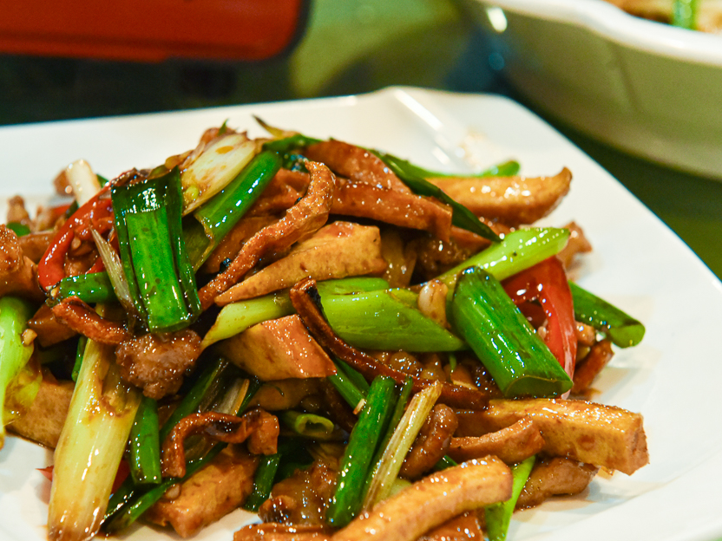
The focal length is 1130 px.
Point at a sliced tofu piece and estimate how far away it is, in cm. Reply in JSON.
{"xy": [317, 260], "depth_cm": 27.1}
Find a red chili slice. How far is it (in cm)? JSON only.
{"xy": [68, 232], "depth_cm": 28.3}
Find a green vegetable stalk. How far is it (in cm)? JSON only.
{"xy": [89, 450], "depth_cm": 24.7}
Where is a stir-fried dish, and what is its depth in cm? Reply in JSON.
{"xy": [284, 352], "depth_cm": 25.6}
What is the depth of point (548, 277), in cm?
29.8
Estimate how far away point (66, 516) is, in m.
0.237
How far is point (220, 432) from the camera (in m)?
0.259
